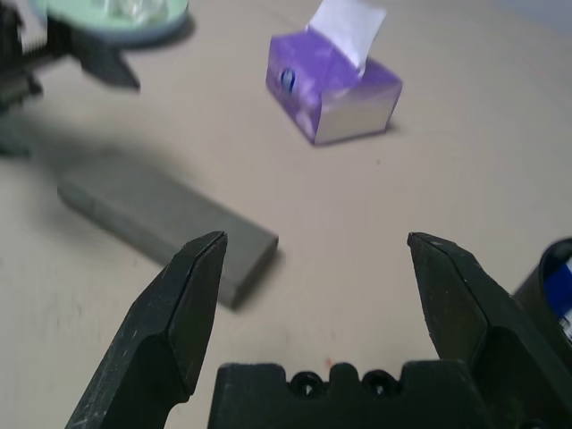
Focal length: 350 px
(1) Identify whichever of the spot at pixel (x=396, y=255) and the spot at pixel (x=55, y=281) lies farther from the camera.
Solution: the spot at pixel (x=396, y=255)
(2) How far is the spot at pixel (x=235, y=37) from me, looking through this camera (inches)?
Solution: 19.3 inches
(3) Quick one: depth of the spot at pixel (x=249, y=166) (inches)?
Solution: 12.6 inches
